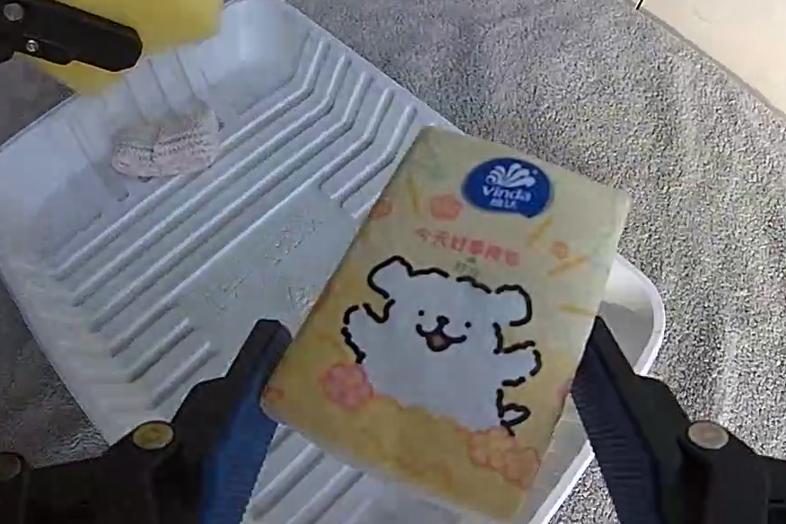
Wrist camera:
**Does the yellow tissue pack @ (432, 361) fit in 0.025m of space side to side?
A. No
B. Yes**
A

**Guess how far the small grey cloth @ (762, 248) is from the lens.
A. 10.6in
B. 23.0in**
A

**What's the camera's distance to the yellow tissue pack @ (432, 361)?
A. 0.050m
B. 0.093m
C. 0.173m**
B

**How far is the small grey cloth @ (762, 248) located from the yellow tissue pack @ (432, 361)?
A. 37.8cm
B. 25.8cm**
B

